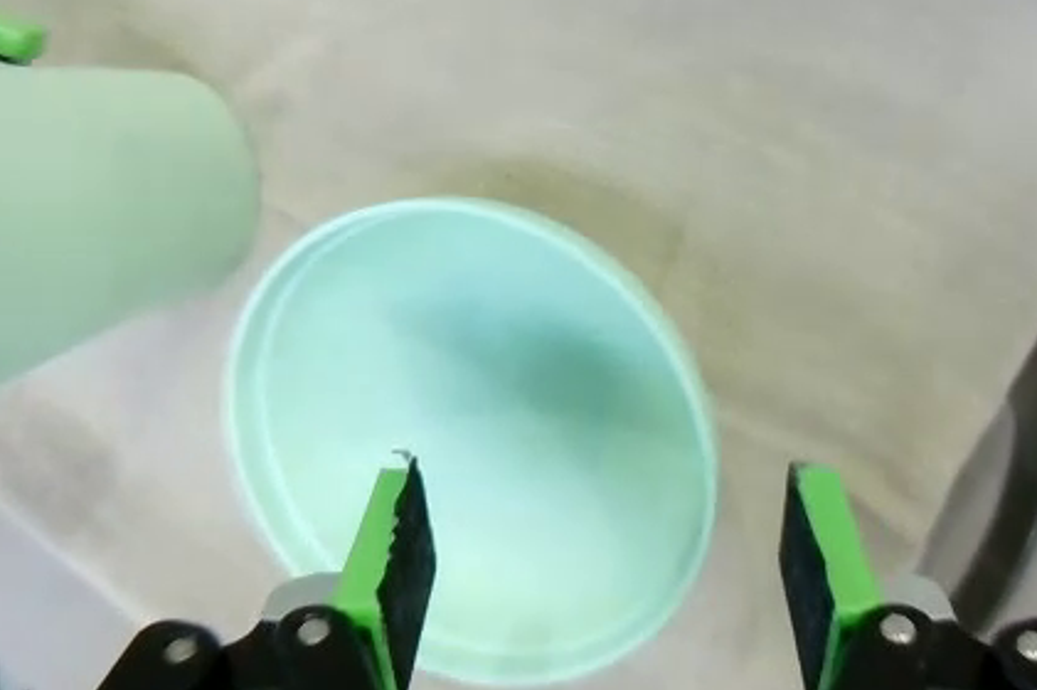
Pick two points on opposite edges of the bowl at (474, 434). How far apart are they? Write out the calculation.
True span ≈ 11.6 cm
Edges: (261, 278), (687, 588)
Apparent span = √((687 − 261)² + (588 − 278)²) = 527 px
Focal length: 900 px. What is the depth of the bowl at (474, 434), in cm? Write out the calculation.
Distance = focal length × true span / apparent span = 900 × 11.6 / 527 = 19.8 cm
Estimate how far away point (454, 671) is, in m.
0.194
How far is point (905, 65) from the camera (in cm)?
18.9
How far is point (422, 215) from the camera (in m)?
0.188
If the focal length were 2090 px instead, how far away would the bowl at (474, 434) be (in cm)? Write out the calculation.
Distance = focal length × true span / apparent span = 2090 × 11.6 / 527 = 46.0 cm
